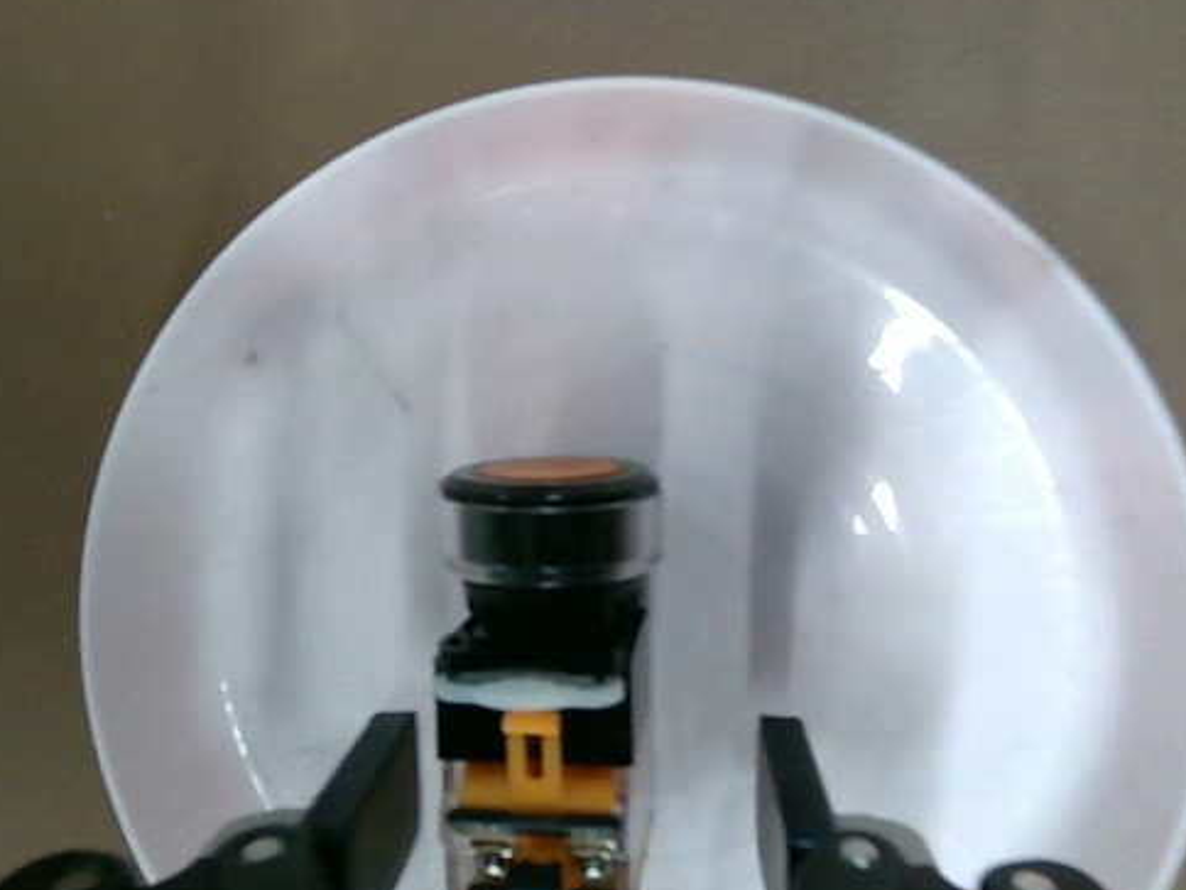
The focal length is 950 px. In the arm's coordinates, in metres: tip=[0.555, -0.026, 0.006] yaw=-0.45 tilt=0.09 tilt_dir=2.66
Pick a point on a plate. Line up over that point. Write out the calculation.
Plate: pixel (939, 552)
Going straight down, the gripper lands at: (593, 766)
Gap right in the picture: about 0.059 m
Gap up in the picture: about 0.037 m
Picture right, in the arm's axes = (cos(yaw), sin(yaw)) = (cos(-0.45), sin(-0.45)) = (0.900, -0.435)
Picture up, in the arm's axes = (-sin(yaw), cos(yaw)) = (0.435, 0.900)
Move = gap right * picture right + gap up * picture up = 0.059 * (0.900, -0.435) + 0.037 * (0.435, 0.900) = (0.069, 0.008) m
Target = tip + move = (0.555, -0.026) + (0.069, 0.008) = (0.624, -0.018) m
Distance to move = sqrt(0.069^2 + 0.008^2) = 0.069 m
Lined up already (within 0.02 m)? 0.069 >= 0.02, so no
